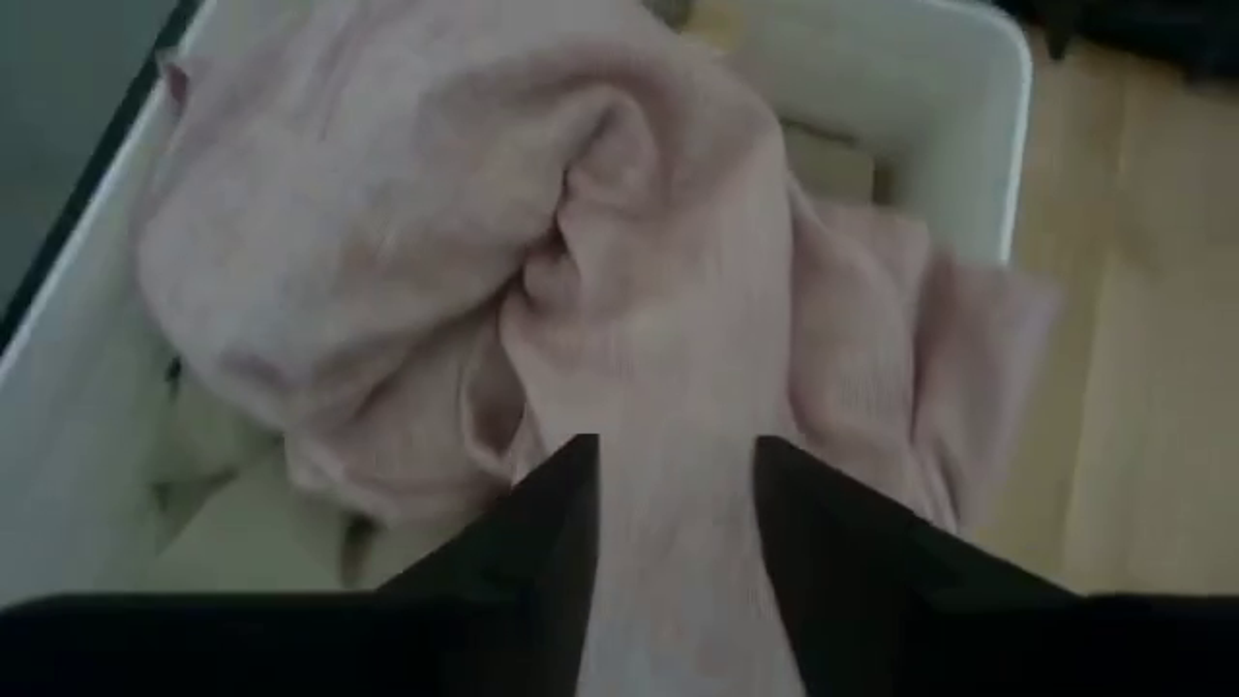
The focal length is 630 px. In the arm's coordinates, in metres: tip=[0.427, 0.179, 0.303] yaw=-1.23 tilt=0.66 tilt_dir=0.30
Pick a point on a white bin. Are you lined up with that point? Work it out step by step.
White bin: pixel (897, 70)
Going straight down, the gripper lands at: (630, 530)
Offset right in the image ≈ 0.101 m
Offset up in the image ≈ 0.169 m
Image right, in the arm's axes = (cos(yaw), sin(yaw)) = (cos(-1.23), sin(-1.23)) = (0.334, -0.942)
Image up, in the arm's axes = (-sin(yaw), cos(yaw)) = (0.942, 0.334)
Move = offset right × image right + offset up × image up = 0.101 × (0.334, -0.942) + 0.169 × (0.942, 0.334) = (0.193, -0.039) m
New position = tip + move = (0.427, 0.179) + (0.193, -0.039) = (0.620, 0.140) m
Length of the move = √(0.193² + (-0.039)²) = 0.197 m
Lined up (within 0.02 m)? 0.197 ≥ 0.02, so no
